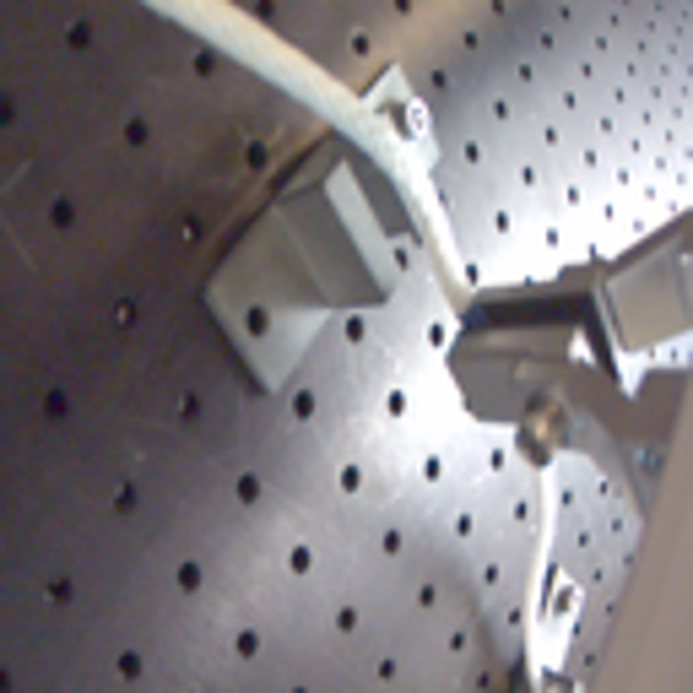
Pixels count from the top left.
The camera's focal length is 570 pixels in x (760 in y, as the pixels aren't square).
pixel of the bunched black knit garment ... Not in frame
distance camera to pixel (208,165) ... 14.1 centimetres
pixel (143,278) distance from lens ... 13.2 centimetres
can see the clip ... 1
